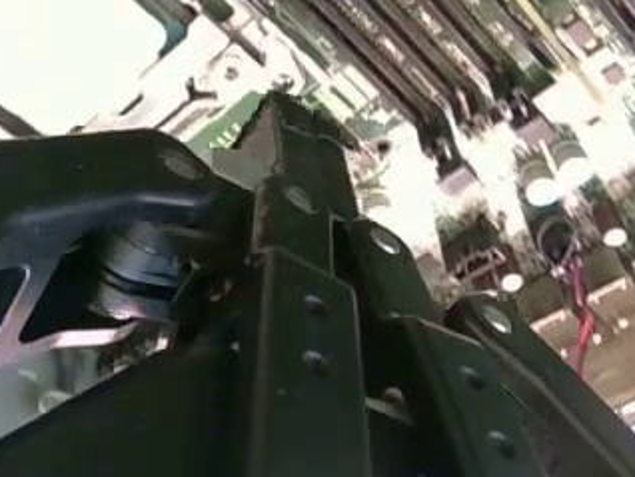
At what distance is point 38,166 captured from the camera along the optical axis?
9.2cm

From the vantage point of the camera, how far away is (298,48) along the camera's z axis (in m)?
0.179

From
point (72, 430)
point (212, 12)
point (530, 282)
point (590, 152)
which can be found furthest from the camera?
point (530, 282)

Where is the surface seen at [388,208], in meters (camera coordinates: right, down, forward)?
(0.018, -0.008, 0.209)

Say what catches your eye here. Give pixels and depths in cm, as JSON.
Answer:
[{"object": "cpu", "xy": [44, 20], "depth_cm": 16.4}]

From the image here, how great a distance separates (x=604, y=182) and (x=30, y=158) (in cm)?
16.2

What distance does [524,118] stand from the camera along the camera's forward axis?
17.8 cm

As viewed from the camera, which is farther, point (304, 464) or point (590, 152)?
point (590, 152)

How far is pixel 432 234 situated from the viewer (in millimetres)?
223

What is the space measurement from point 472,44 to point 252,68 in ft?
0.162

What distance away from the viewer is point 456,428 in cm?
8.5

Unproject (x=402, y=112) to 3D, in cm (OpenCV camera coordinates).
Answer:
(2.0, -3.0, 18.9)

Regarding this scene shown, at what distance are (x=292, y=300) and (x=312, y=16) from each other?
9.8cm

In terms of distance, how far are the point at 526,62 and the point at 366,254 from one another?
0.085 m

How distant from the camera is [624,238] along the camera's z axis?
21.1 centimetres

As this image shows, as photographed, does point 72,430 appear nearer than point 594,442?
Yes

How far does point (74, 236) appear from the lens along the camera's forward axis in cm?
9.4

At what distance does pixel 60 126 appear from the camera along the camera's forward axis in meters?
0.184
